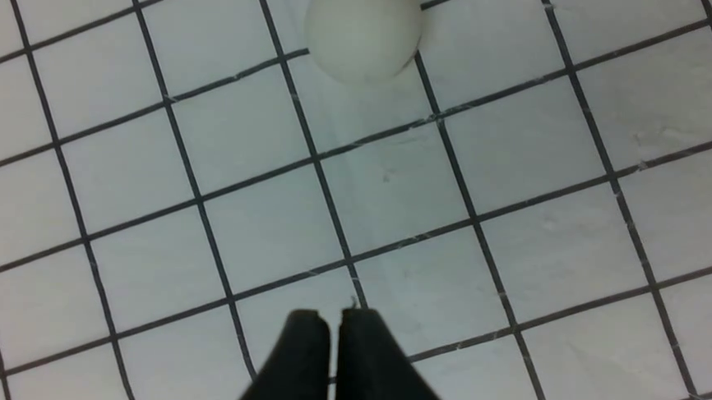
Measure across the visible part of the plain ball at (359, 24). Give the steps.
Physical size ≈ 4.1 cm
Edges: (305, 24), (421, 24)
Size in the image = 421 − 305 = 116 px
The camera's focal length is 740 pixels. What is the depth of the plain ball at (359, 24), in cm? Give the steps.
Distance from the camera = focal length × physical size ÷ size in the image = 740 × 4.1 ÷ 116 = 26.2 cm
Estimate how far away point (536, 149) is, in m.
0.259
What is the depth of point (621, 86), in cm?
25.5
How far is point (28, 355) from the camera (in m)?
0.287
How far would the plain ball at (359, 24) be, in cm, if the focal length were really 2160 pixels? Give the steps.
Distance from the camera = focal length × physical size ÷ size in the image = 2160 × 4.1 ÷ 116 = 76.3 cm
